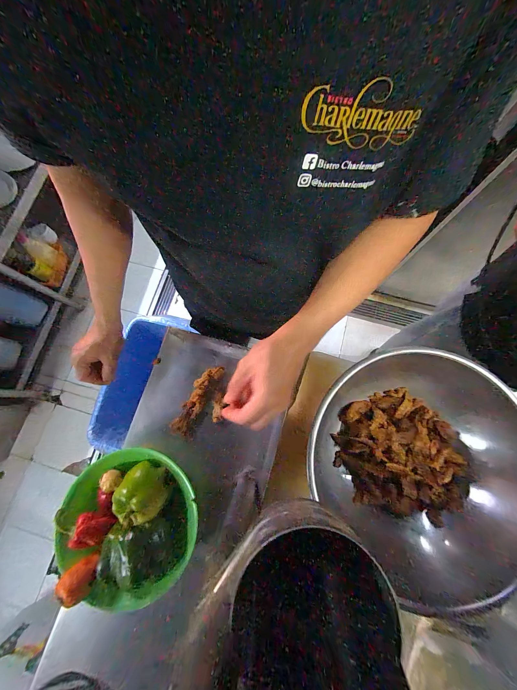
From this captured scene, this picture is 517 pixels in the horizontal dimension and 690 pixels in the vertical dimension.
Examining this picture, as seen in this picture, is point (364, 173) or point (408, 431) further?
point (408, 431)

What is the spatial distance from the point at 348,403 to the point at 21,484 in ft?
6.00

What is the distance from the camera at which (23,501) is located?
1.33m

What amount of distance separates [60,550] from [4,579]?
57.21 inches

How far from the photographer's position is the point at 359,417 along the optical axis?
1.369 ft

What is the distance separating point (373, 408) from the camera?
42.3cm

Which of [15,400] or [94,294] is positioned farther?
[15,400]

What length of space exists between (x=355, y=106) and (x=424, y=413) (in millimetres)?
421

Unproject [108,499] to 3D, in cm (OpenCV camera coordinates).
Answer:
(-24.8, 25.6, 40.8)

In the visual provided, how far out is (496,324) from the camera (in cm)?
49.6

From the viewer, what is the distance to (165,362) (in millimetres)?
517

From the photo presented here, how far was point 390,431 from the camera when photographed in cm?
39.7

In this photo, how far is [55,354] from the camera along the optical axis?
1.43m

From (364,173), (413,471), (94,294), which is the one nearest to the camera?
(364,173)

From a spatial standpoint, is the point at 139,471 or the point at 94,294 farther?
the point at 94,294

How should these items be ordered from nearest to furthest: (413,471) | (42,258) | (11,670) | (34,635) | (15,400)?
(413,471)
(11,670)
(34,635)
(42,258)
(15,400)

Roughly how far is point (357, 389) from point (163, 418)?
1.239 ft

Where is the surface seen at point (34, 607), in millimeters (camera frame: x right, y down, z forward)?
(-906, 1064, 996)

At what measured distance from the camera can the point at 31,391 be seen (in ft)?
4.65

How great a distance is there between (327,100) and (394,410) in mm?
413

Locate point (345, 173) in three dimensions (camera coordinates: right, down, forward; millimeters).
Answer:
(74, -146, 210)

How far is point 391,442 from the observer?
38.9 cm

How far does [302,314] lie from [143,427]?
381 millimetres
